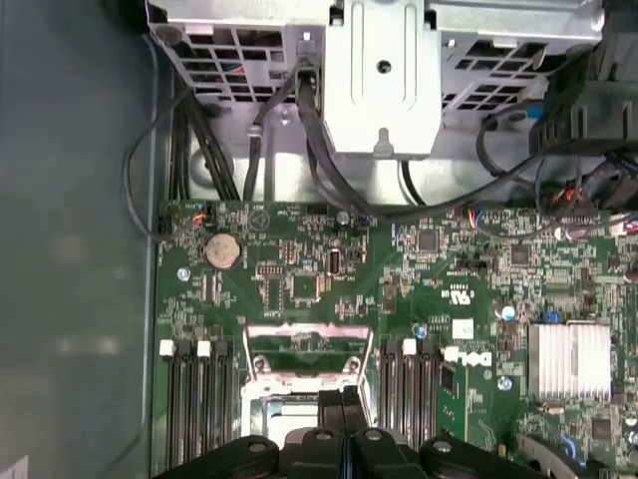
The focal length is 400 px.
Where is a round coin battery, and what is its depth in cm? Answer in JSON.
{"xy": [223, 250], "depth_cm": 23.1}
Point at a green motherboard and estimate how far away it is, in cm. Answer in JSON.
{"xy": [300, 250], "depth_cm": 23.8}
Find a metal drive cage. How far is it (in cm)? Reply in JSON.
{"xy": [383, 90], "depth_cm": 16.0}
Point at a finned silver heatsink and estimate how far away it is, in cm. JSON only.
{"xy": [568, 361], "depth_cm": 23.3}
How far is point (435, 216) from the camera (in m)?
0.242
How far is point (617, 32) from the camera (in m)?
0.166
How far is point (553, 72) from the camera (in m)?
0.196
